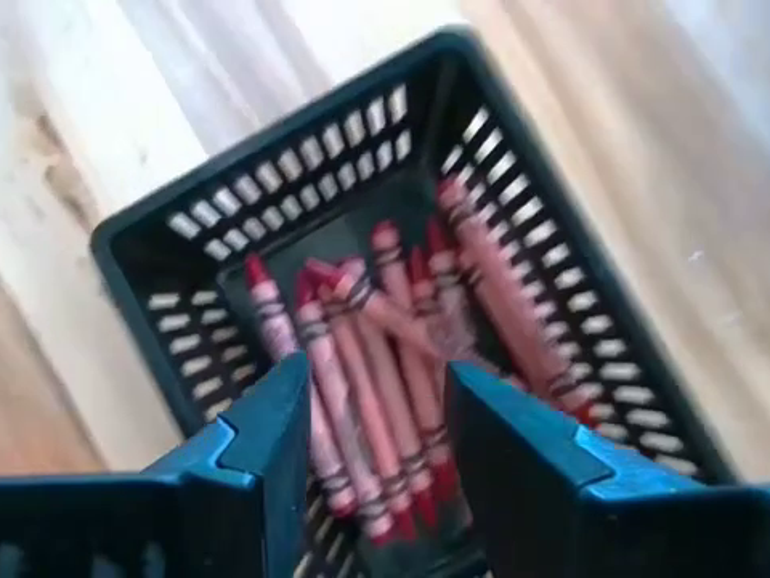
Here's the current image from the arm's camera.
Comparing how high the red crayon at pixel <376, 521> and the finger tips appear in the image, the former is lower.
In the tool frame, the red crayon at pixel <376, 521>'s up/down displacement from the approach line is 0.07 m down.
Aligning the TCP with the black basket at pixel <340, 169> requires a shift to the left.
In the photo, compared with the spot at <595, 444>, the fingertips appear higher.
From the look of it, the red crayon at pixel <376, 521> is 0.16 m from the camera.
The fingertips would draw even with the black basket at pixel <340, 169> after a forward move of 0.07 m.
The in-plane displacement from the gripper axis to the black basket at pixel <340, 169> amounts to 0.01 m left and 0.03 m up.
